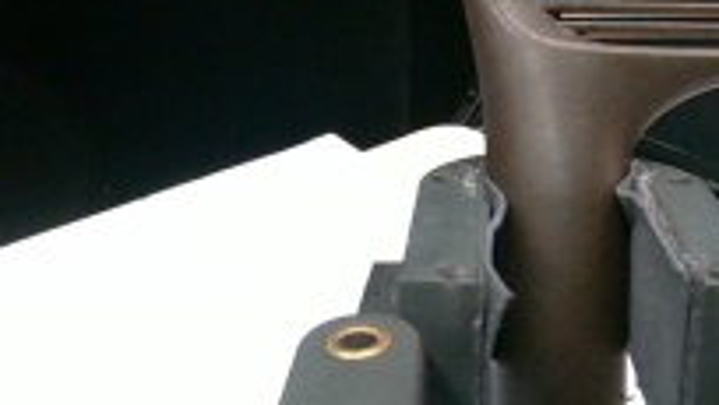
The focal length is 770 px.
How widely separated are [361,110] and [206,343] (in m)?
0.84

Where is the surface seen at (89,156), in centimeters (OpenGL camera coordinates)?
(-28.5, 5.1, -88.9)

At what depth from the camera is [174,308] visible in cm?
36.2

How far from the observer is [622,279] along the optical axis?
0.285 ft

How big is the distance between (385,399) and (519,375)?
0.03 metres

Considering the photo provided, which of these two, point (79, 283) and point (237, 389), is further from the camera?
point (79, 283)

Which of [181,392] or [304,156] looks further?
[304,156]

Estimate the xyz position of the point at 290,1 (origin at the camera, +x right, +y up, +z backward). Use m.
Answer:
(-0.084, 0.258, -1.004)

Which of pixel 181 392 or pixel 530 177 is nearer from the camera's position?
pixel 530 177

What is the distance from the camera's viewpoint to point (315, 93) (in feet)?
3.55

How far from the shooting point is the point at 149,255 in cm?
40.3

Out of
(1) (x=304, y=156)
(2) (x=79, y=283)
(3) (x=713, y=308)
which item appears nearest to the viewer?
(3) (x=713, y=308)

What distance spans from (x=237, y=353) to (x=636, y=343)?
260 mm

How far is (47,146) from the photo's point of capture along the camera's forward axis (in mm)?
855

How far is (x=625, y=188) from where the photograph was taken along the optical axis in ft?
0.27

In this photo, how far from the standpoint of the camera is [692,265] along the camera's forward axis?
0.07 m

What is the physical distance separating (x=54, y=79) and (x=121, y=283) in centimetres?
52.0

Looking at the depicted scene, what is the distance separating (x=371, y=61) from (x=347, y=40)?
2.41 inches

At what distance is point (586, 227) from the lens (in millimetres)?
83

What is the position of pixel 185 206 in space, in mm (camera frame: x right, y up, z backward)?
(-92, -2, -440)

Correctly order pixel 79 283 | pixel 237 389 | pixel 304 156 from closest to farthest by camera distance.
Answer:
pixel 237 389 < pixel 79 283 < pixel 304 156

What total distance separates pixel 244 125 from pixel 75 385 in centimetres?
71.0

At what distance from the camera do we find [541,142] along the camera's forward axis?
81 millimetres
